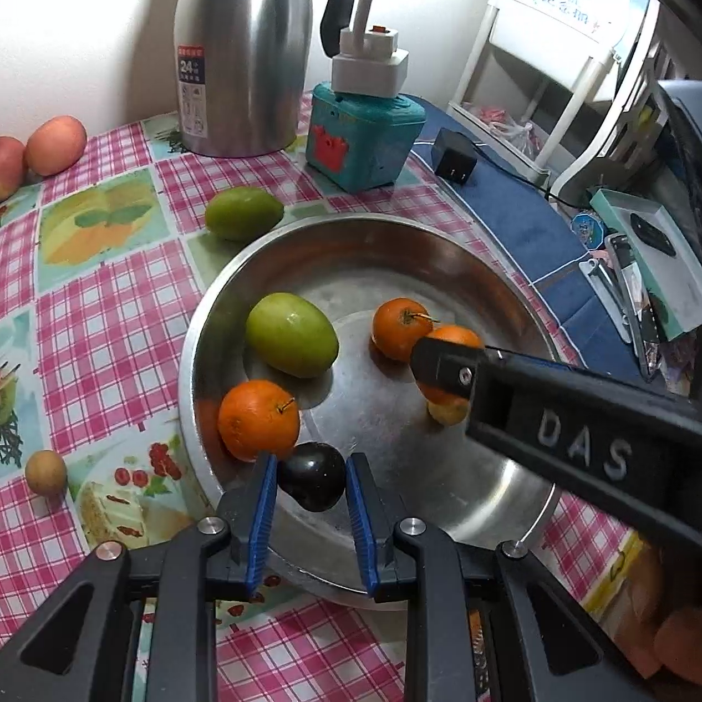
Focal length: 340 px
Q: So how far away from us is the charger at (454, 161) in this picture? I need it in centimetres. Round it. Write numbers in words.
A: twenty-nine centimetres
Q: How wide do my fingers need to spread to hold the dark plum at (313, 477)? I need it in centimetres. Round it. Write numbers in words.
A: two centimetres
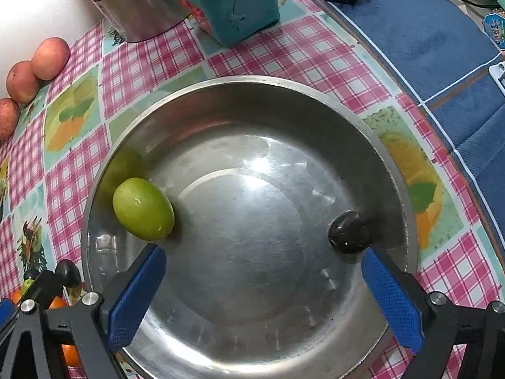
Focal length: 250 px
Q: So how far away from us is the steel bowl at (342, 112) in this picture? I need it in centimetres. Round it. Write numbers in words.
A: fifteen centimetres
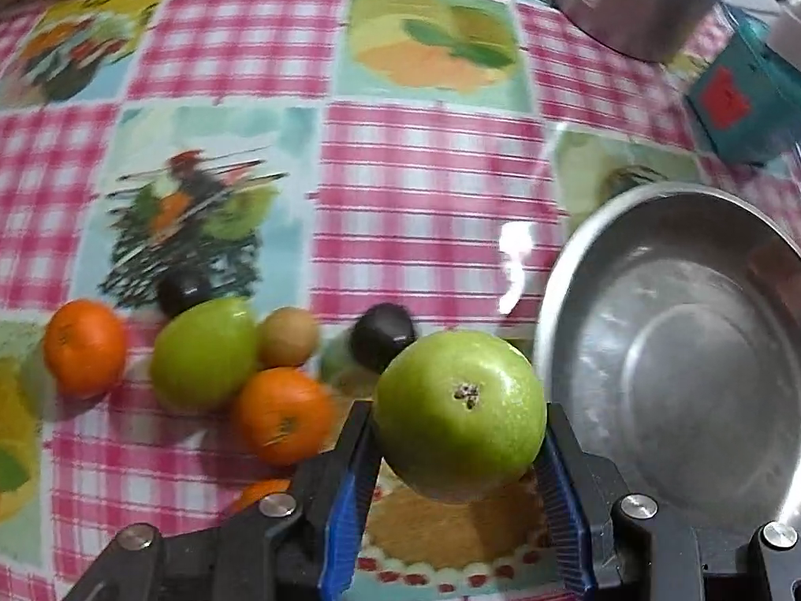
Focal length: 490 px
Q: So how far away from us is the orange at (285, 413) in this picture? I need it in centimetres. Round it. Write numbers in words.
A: sixteen centimetres
